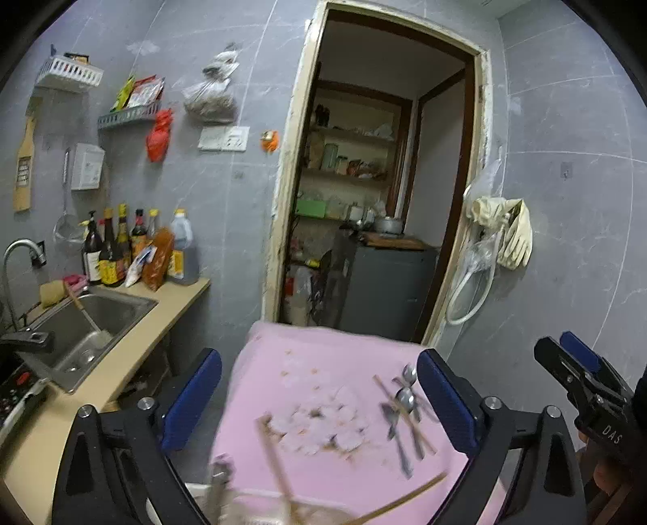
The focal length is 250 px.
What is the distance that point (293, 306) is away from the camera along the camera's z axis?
1.85 meters

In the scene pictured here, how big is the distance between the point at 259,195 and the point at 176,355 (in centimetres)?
78.8

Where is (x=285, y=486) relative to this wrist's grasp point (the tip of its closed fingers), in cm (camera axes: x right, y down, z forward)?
(-4.8, 25.5, 13.1)

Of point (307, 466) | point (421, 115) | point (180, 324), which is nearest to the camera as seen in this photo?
point (307, 466)

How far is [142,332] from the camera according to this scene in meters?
0.49

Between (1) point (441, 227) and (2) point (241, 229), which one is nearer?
(2) point (241, 229)

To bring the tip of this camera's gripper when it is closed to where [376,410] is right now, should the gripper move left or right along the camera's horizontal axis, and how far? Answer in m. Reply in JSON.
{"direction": "right", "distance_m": 0.110}

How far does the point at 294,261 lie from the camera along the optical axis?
2.15 meters

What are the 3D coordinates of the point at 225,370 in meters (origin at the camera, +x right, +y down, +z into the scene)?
(-0.419, 0.392, 0.998)

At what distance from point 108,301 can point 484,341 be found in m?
1.34

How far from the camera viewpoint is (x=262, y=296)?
0.89 metres

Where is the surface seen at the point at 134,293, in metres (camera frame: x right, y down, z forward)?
(-0.598, 0.038, 0.642)

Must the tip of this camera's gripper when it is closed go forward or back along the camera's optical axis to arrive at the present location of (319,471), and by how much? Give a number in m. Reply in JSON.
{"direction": "forward", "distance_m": 0.165}

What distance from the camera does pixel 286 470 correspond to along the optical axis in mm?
287

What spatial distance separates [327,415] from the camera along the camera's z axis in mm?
407

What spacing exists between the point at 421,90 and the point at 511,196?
1484 mm

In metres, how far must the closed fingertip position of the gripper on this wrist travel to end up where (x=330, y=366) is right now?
0.43

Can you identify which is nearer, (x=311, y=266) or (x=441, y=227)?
(x=441, y=227)

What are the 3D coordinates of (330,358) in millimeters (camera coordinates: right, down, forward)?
(25, 178, 558)

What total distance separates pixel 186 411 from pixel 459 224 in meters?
1.03

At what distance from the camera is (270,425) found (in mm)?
364

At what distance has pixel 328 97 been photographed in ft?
5.67

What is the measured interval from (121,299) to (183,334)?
14.89 inches

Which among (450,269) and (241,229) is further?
(450,269)

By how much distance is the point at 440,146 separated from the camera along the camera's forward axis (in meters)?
1.30

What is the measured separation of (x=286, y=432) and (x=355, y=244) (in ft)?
3.36

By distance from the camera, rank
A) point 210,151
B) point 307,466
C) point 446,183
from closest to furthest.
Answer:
point 307,466
point 210,151
point 446,183
